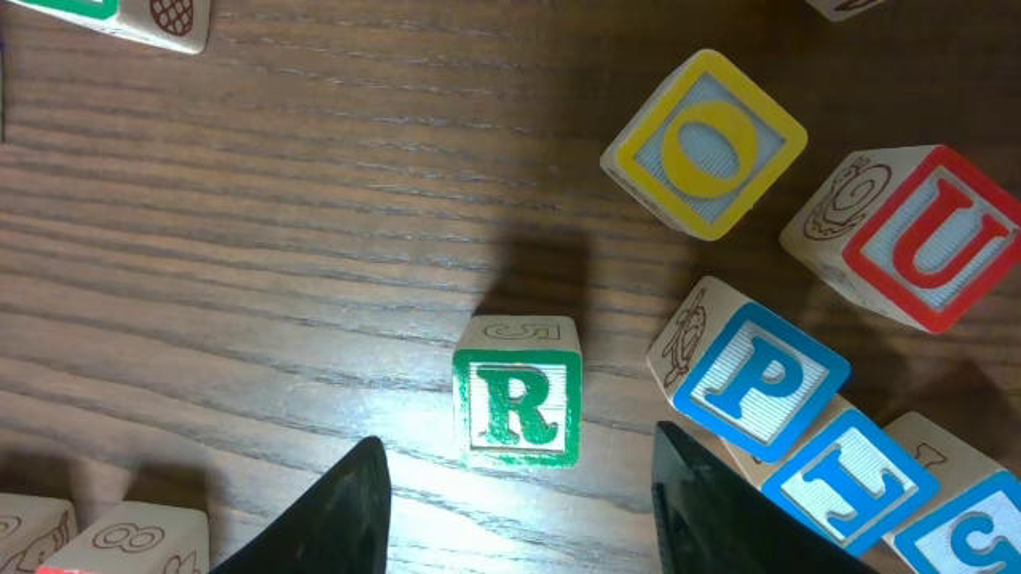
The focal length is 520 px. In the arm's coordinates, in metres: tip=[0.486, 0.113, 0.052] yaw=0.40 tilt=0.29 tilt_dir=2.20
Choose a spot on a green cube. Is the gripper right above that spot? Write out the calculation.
Green cube: pixel (519, 351)
Going straight down, the gripper lands at: (513, 417)
Offset right in the picture ≈ 0.001 m
Offset up in the picture ≈ 0.016 m
Picture right, in the arm's axes = (cos(yaw), sin(yaw)) = (cos(0.40), sin(0.40)) = (0.921, 0.389)
Picture up, in the arm's axes = (-sin(yaw), cos(yaw)) = (-0.389, 0.921)
Move = offset right × picture right + offset up × picture up = 0.001 × (0.921, 0.389) + 0.016 × (-0.389, 0.921) = (-0.005, 0.015) m
Target = tip + move = (0.486, 0.113) + (-0.005, 0.015) = (0.481, 0.128) m
Distance to move = √((-0.005)² + 0.015²) = 0.016 m
Lined up (within 0.02 m)? 0.016 < 0.02, so yes
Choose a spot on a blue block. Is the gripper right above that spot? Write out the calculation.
Blue block: pixel (768, 377)
Going straight down, the gripper lands at: (513, 417)
Offset right in the picture ≈ 0.058 m
Offset up in the picture ≈ 0.010 m
Picture right, in the arm's axes = (cos(yaw), sin(yaw)) = (cos(0.40), sin(0.40)) = (0.921, 0.389)
Picture up, in the arm's axes = (-sin(yaw), cos(yaw)) = (-0.389, 0.921)
Move = offset right × picture right + offset up × picture up = 0.058 × (0.921, 0.389) + 0.010 × (-0.389, 0.921) = (0.050, 0.032) m
Target = tip + move = (0.486, 0.113) + (0.050, 0.032) = (0.536, 0.145) m
Distance to move = √(0.050² + 0.032²) = 0.059 m
Lined up (within 0.02 m)? 0.059 ≥ 0.02, so no
